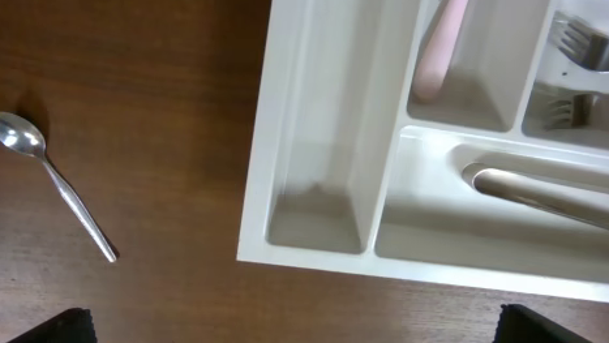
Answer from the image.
Is the list [the spoon at (14, 131), the fork at (588, 47)] already sorted by image x from smallest to largest, with x growing rightward?
Answer:
Yes.
As the camera sees it, are both 'the gripper isn't right of the spoon at (14, 131)' and 'the spoon at (14, 131) isn't left of the gripper' true?
Answer:
No.
Is the fork at (588, 47) farther from the left or right edge of the photo?
Answer:
Left.
